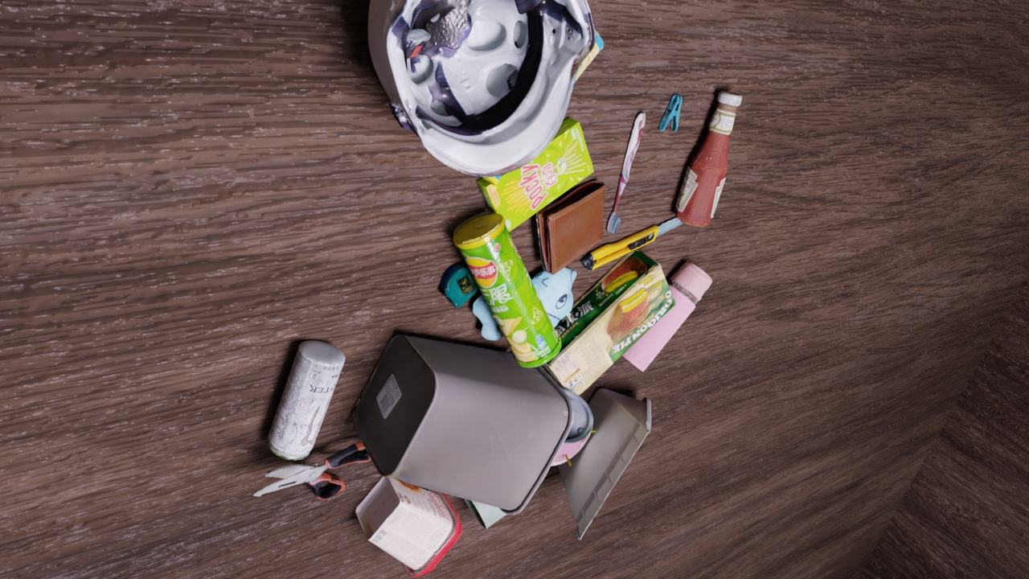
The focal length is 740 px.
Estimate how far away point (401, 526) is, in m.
1.06
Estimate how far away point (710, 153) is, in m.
1.11
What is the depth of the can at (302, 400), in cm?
92.1
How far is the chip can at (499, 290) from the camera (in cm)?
98.6
